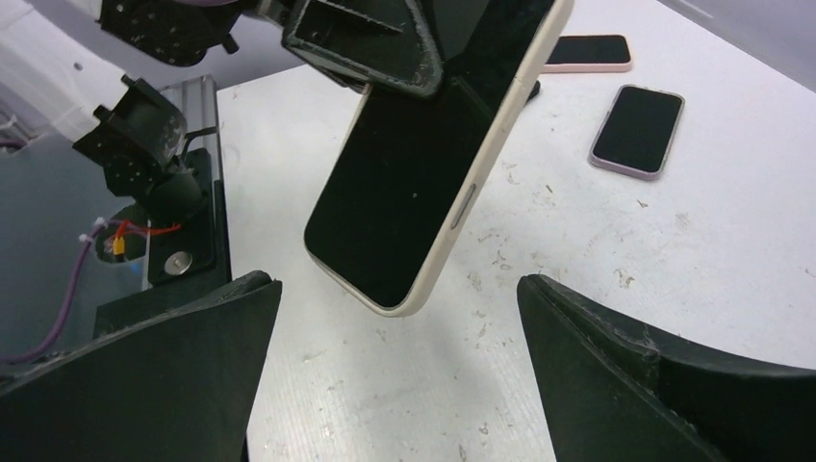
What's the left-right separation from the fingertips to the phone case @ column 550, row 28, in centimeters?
Right: 6 centimeters

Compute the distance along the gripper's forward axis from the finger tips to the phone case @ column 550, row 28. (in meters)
Roughly 0.07 meters

